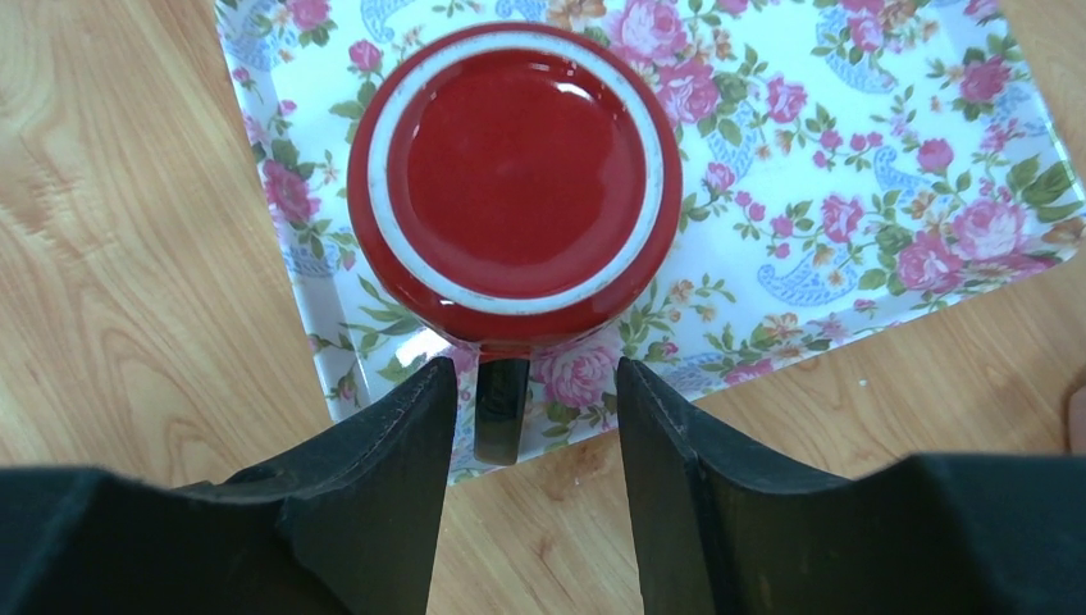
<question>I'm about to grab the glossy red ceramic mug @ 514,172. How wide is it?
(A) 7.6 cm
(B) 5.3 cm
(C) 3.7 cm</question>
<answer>A</answer>
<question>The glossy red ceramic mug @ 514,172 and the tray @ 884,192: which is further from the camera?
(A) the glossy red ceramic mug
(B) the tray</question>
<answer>B</answer>
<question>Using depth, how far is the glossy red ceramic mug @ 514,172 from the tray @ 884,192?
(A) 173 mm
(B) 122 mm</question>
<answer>A</answer>
